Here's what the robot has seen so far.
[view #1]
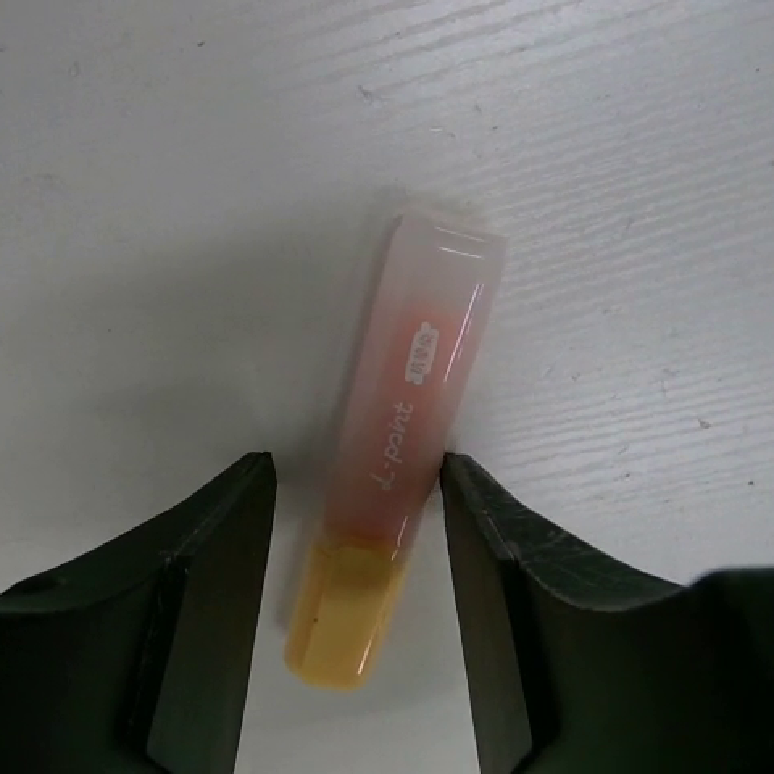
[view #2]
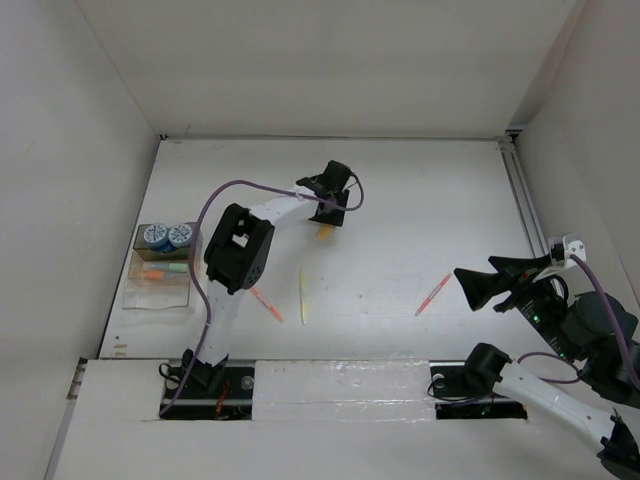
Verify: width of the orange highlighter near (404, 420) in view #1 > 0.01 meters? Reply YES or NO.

YES

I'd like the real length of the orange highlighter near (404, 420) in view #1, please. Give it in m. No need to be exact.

0.12 meters

